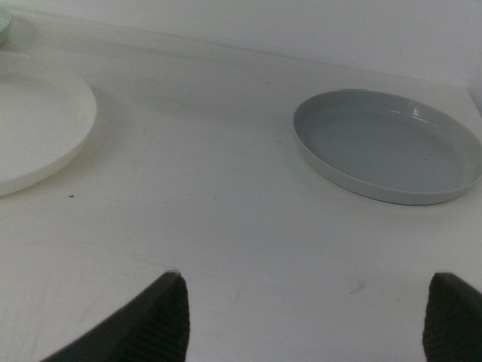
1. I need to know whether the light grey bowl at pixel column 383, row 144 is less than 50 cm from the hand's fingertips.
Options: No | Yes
Yes
